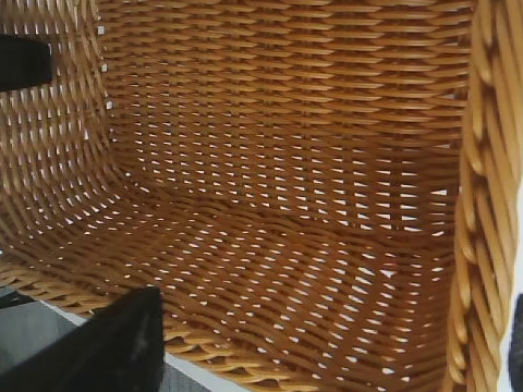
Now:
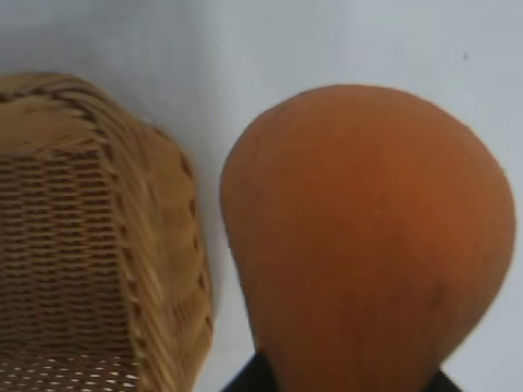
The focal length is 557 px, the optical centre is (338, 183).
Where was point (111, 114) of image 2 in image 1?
out of view
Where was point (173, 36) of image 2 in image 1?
out of view
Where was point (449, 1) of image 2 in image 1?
out of view
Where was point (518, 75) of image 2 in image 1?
out of view
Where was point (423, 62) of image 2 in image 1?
out of view
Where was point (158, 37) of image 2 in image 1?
out of view
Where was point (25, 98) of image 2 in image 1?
out of view
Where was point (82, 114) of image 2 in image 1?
out of view
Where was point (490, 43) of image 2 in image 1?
out of view
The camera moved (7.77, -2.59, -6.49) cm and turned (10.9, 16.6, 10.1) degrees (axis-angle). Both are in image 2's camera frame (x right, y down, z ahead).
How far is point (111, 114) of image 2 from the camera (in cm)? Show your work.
Match in image 1: out of view, so can't triangulate
Estimated depth ≈ 22.1 cm
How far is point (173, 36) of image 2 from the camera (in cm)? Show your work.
Match in image 1: out of view, so can't triangulate
Estimated depth ≈ 30.8 cm
